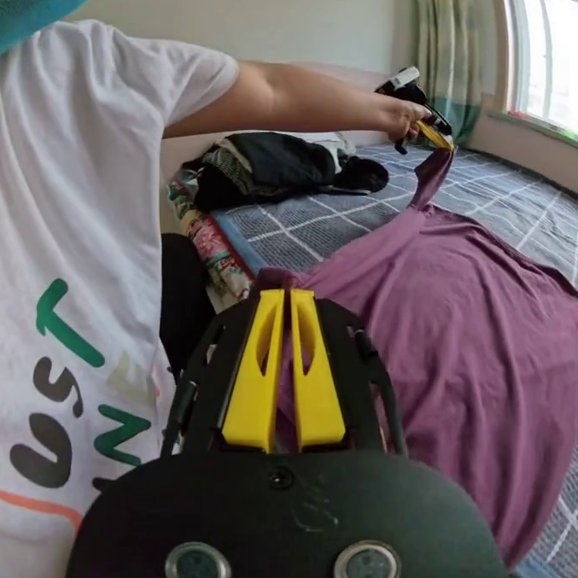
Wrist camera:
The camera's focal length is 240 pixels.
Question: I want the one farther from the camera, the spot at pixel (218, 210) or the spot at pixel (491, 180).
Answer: the spot at pixel (491, 180)

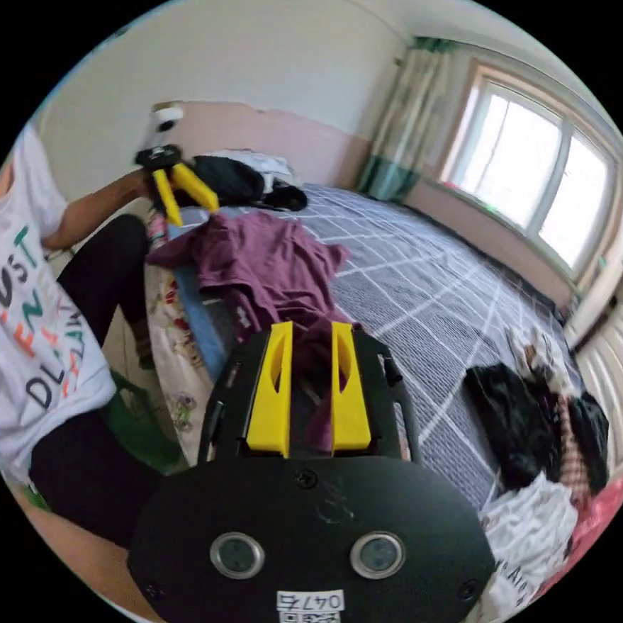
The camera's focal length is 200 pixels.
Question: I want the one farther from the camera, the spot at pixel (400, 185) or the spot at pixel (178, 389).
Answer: the spot at pixel (400, 185)

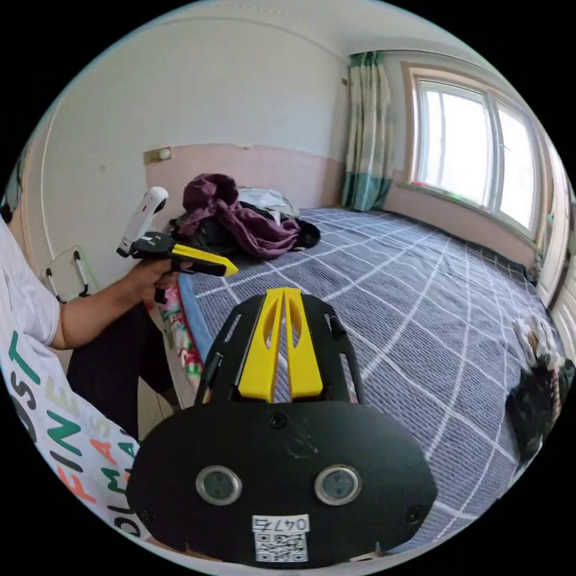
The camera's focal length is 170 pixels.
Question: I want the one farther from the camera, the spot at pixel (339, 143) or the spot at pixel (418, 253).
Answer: the spot at pixel (339, 143)

